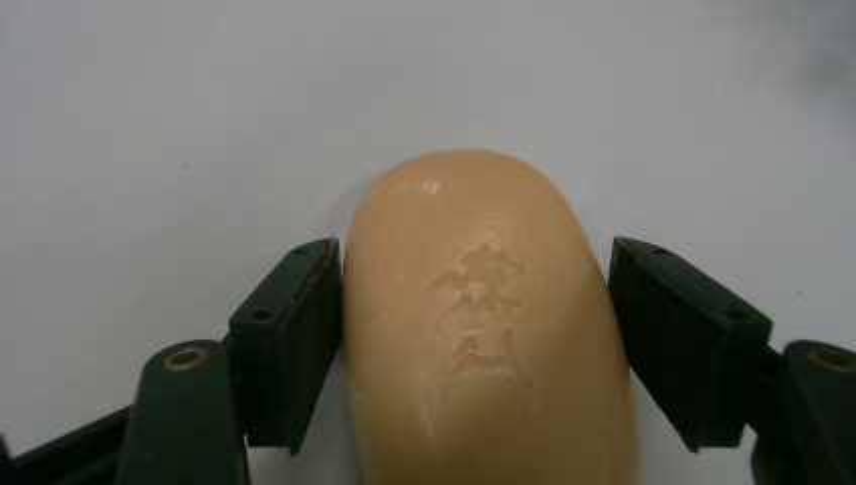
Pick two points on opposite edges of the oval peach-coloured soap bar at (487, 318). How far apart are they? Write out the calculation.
Actual span ~ 5.2 cm
Edges: (346, 318), (614, 318)
Apparent span = 614 - 346 = 268 px
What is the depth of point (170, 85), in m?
0.136
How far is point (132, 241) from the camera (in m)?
0.116
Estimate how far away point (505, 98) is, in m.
0.139
